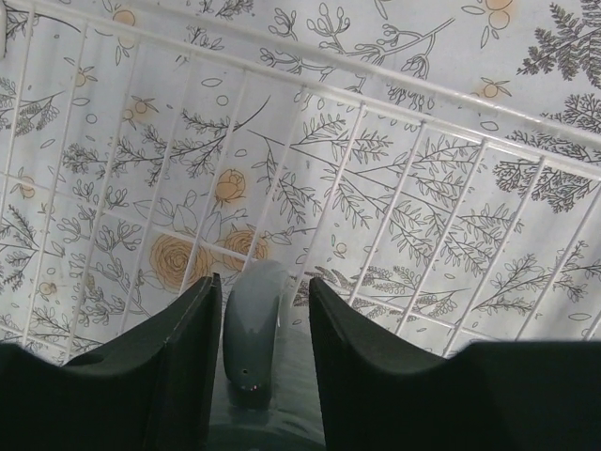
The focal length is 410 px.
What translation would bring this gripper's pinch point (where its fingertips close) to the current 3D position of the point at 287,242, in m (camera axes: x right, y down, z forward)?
(0.006, -0.010, 0.089)

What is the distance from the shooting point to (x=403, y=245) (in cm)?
23.5

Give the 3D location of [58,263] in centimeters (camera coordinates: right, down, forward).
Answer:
(-15.6, 2.5, 24.8)

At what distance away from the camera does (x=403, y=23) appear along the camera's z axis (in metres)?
0.21

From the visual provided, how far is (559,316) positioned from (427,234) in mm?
89

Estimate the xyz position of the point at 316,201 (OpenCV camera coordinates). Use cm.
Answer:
(0.9, -1.3, 23.2)

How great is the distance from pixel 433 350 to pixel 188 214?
0.551 feet

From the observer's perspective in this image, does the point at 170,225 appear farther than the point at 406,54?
Yes

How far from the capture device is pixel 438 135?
0.22 m

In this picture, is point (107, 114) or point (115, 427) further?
point (107, 114)

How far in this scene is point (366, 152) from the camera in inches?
8.84

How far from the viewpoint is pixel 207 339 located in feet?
0.36

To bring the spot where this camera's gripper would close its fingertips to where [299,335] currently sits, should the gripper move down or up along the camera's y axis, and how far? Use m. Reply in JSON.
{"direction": "down", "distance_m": 0.047}

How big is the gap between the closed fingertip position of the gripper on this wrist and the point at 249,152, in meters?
0.10

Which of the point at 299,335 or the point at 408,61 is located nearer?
the point at 408,61

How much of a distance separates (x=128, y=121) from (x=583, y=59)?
24.1 centimetres

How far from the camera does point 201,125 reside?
0.23 metres

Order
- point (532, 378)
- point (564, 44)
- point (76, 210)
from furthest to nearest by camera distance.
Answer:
1. point (76, 210)
2. point (564, 44)
3. point (532, 378)

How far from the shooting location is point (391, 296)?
9.51 inches

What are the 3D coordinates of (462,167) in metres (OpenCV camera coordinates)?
(0.086, -0.031, 0.224)

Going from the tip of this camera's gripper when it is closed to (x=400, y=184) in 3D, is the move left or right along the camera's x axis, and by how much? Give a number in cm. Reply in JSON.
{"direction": "right", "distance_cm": 6.9}

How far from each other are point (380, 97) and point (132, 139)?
0.14 meters

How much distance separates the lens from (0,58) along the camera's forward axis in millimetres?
222

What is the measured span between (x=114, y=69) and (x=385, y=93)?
0.15 m

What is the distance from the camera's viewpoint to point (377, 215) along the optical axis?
0.23 m

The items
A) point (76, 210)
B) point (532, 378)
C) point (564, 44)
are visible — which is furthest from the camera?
point (76, 210)

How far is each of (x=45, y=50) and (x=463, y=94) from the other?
0.23 metres
